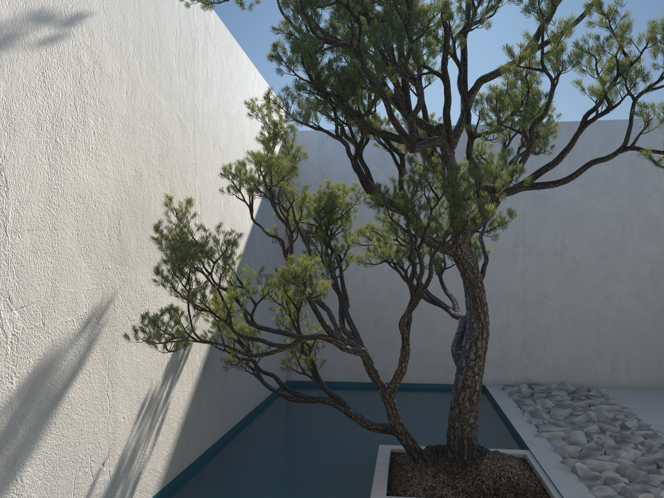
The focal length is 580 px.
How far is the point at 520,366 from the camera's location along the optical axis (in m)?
6.06

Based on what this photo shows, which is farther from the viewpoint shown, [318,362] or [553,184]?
[318,362]

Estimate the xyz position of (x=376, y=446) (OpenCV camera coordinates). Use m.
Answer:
(0.31, 1.40, 4.04)

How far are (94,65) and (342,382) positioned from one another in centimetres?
451

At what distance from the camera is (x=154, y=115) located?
10.3ft

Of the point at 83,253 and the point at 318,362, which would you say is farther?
the point at 318,362

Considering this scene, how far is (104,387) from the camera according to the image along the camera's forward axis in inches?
100.0

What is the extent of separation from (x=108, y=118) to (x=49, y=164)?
0.53 meters

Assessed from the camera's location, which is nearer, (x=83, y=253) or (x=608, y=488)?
(x=83, y=253)

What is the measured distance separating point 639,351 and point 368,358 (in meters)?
3.95

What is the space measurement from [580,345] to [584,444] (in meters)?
2.28

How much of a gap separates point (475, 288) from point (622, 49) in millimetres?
1433

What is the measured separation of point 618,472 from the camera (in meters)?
3.35

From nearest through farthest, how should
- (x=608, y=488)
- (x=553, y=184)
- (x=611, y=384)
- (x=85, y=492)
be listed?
(x=85, y=492), (x=553, y=184), (x=608, y=488), (x=611, y=384)

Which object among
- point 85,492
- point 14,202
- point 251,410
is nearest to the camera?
point 14,202

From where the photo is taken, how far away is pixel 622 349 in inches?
234

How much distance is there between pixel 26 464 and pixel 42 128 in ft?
3.97

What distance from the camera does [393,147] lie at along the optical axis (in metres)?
3.26

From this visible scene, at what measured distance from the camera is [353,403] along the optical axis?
542 centimetres

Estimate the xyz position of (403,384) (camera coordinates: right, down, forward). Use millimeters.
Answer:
(776, 1469, 6208)

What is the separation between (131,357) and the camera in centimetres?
279

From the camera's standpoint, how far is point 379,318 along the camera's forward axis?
6.27 metres

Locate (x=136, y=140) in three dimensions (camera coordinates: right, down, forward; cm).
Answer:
(-97, -53, 292)
